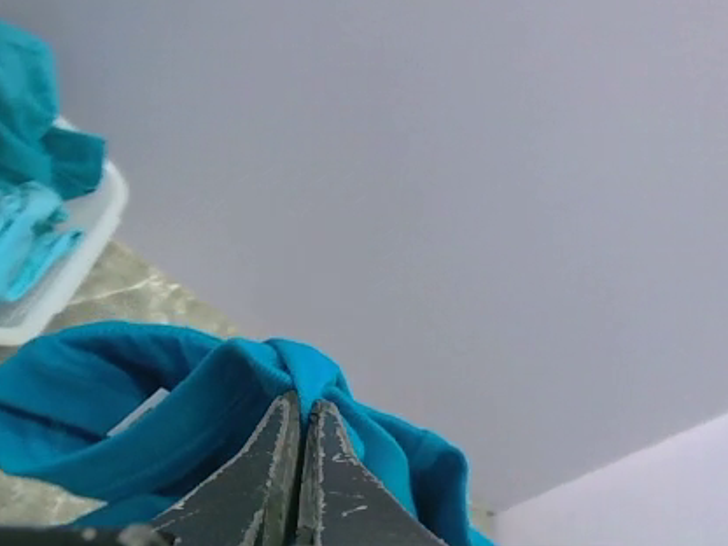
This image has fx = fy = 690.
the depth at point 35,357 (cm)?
Close to 18.3 cm.

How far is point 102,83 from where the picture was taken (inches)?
Maybe 25.9 in.

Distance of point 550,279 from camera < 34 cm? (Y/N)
N.

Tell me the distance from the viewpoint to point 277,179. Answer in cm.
72.9 cm.

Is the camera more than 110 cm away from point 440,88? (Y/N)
N.

